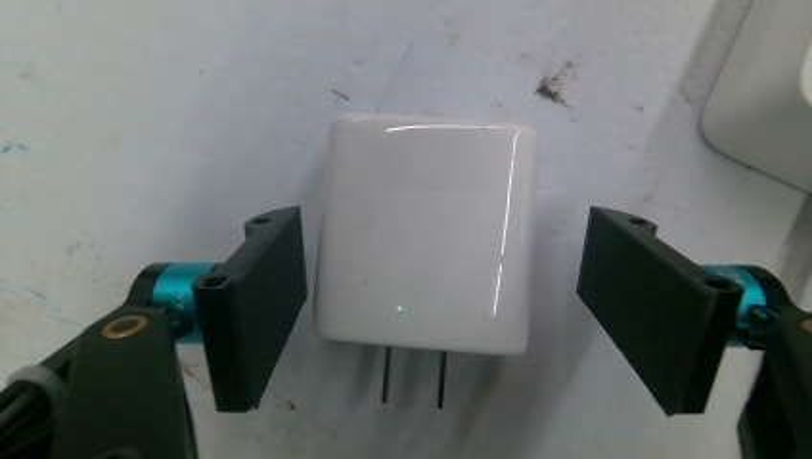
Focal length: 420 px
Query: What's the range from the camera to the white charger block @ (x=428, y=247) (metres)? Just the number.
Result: 0.088
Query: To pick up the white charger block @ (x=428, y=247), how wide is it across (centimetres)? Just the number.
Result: 4.5
